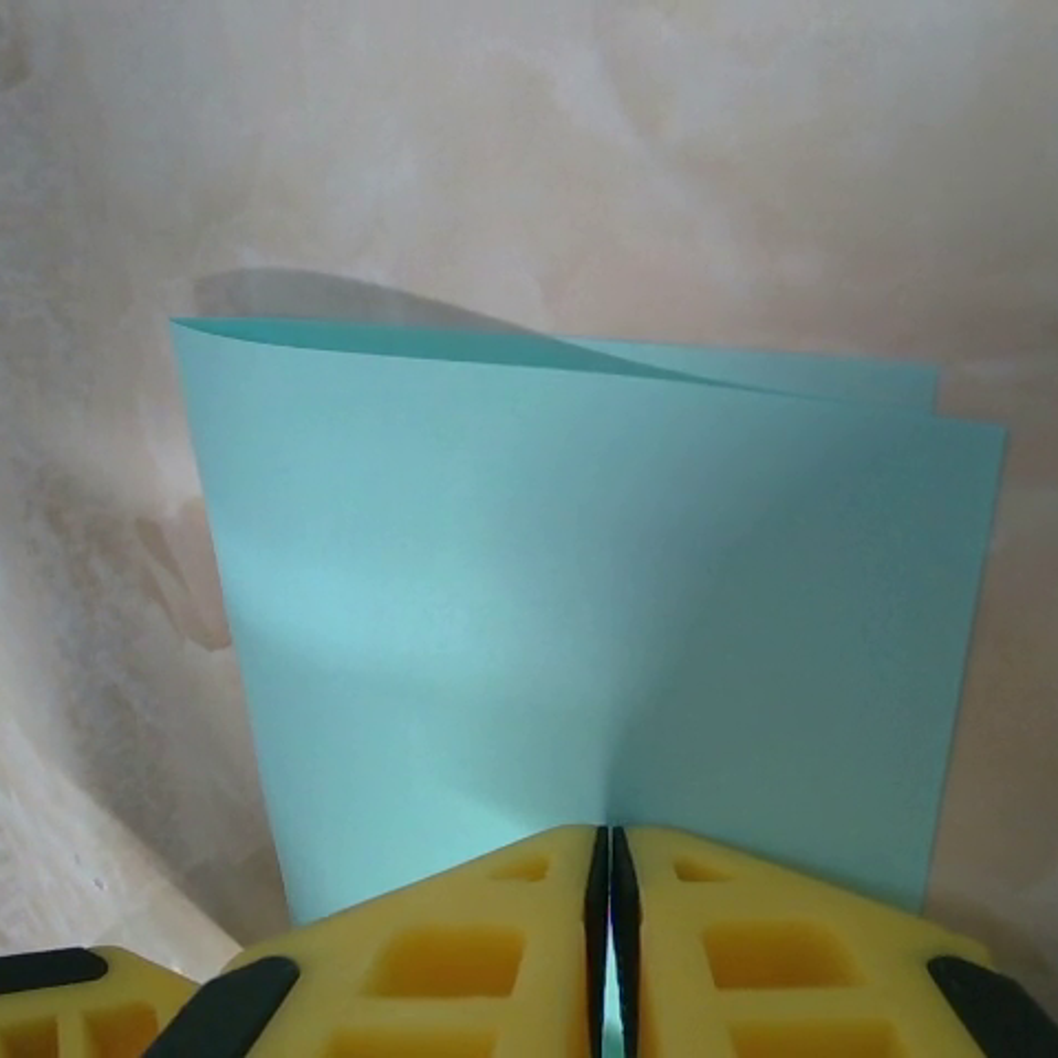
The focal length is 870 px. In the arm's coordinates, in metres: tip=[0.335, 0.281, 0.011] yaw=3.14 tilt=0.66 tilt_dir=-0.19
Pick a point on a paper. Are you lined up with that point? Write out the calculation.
Paper: pixel (589, 585)
Going straight down, the gripper lands at: (622, 860)
Gap right in the image ≈ -0.003 m
Gap up in the image ≈ 0.032 m
Image right, in the arm's axes = (cos(yaw), sin(yaw)) = (cos(3.14), sin(3.14)) = (-1.000, 0.002)
Image up, in the arm's axes = (-sin(yaw), cos(yaw)) = (-0.002, -1.000)
Move = gap right × image right + gap up × image up = -0.003 × (-1.000, 0.002) + 0.032 × (-0.002, -1.000) = (0.003, -0.032) m
Goal = tip + move = (0.335, 0.281) + (0.003, -0.032) = (0.338, 0.249) m
Length of the move = √(0.003² + (-0.032)²) = 0.032 m
Lined up (within 0.02 m)? 0.032 ≥ 0.02, so no
